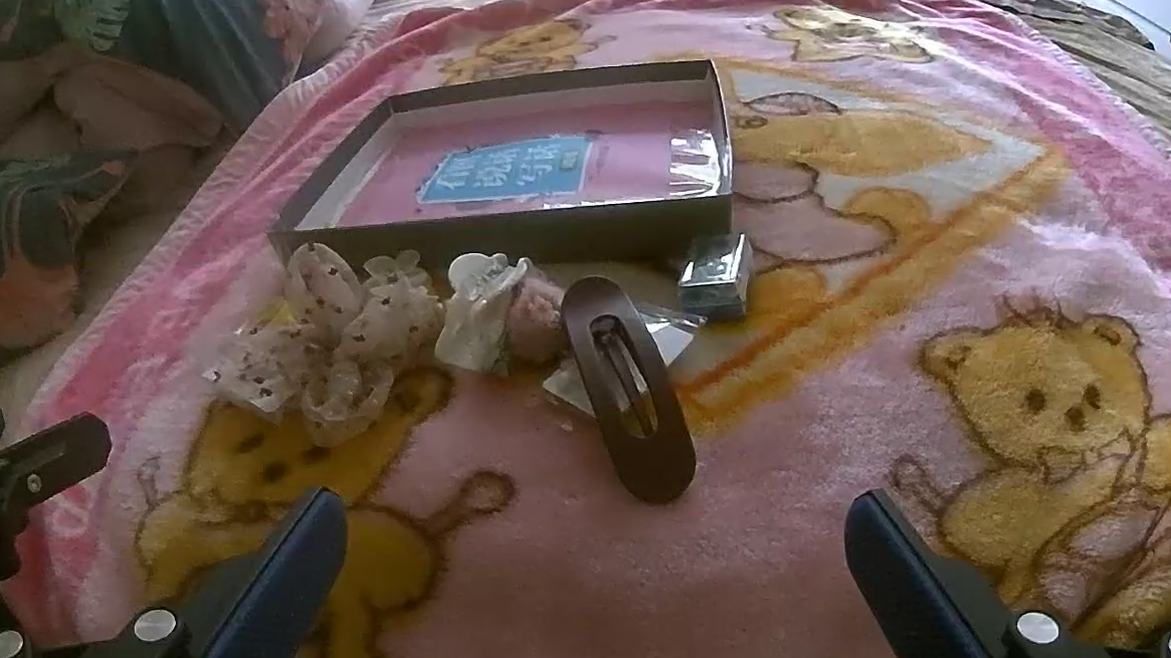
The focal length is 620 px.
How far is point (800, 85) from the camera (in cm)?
51.4
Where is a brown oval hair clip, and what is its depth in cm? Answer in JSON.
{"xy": [648, 442], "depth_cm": 23.2}
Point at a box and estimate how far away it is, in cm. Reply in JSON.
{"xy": [581, 165], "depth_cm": 43.3}
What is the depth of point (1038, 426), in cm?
22.2
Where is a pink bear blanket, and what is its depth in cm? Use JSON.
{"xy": [1011, 314], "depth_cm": 27.2}
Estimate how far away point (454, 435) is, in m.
0.26
